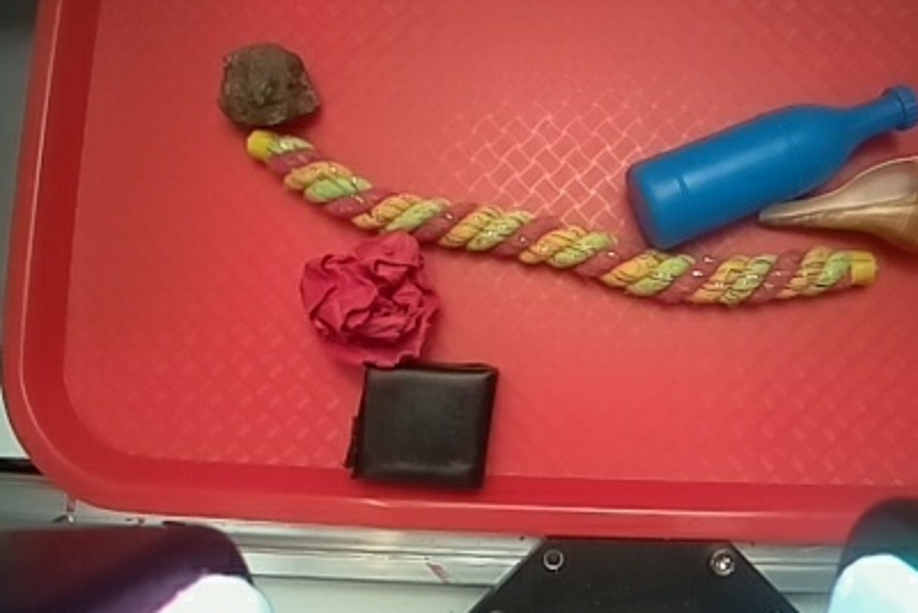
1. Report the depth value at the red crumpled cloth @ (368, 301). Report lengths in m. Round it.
0.28 metres.
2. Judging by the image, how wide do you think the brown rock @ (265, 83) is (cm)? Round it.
4 centimetres wide.
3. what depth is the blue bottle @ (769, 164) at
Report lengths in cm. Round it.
Looks like 28 centimetres.
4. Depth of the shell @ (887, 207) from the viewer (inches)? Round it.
Its depth is about 11 inches.
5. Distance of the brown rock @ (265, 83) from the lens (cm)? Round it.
About 29 centimetres from the camera.
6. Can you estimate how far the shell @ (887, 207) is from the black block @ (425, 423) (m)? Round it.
The distance is about 0.19 metres.
